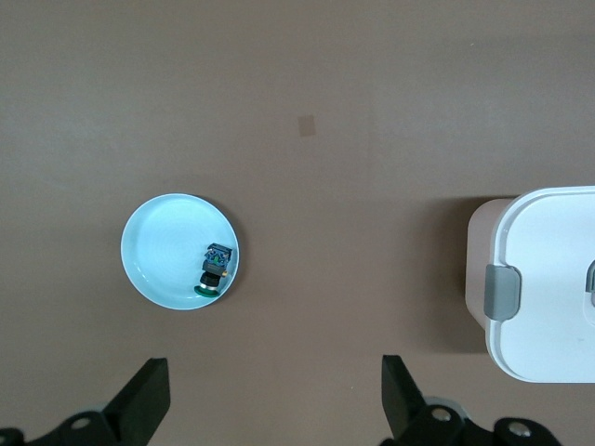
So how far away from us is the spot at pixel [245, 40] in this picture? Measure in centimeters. It's about 52.1 centimeters away.
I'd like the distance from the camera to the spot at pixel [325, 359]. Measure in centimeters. The spot at pixel [325, 359] sits about 59.5 centimeters away.
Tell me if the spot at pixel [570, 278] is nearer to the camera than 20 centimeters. No.
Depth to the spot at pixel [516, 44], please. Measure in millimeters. It's 511 millimeters away.
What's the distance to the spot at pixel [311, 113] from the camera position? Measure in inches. It's about 21.0 inches away.
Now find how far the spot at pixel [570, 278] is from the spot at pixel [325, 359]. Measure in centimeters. That's roughly 36.3 centimeters.
